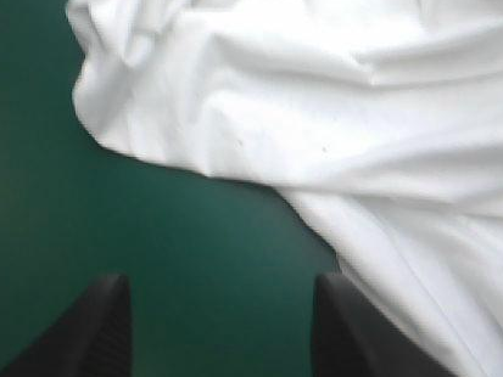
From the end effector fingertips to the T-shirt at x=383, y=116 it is 11.0 inches.
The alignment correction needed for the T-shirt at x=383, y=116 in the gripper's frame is 4.0 inches to the right and 1.4 inches down.
